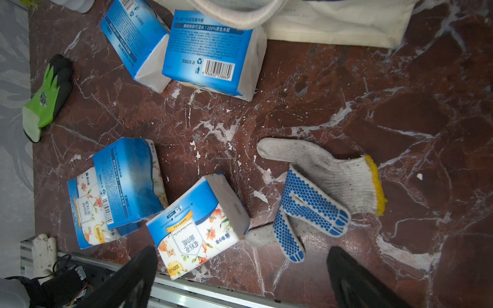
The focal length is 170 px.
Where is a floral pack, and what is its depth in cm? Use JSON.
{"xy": [200, 226], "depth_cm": 23.4}
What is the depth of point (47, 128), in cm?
49.7
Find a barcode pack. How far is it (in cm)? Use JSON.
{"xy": [210, 53], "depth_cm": 22.8}
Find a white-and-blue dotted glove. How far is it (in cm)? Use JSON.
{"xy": [320, 184], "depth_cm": 23.8}
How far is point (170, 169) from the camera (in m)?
0.345
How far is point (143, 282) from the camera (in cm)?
8.2
